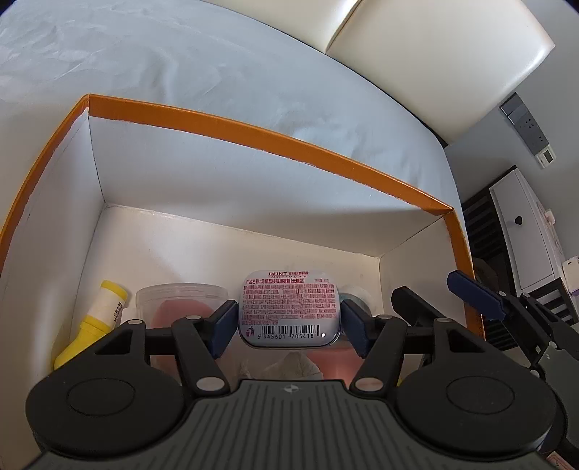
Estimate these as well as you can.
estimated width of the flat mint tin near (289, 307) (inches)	2.0
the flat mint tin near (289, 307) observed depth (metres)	0.131
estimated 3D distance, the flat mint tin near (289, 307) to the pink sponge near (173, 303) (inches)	2.9
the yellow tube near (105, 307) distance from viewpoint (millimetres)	149
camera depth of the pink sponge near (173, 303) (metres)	0.151
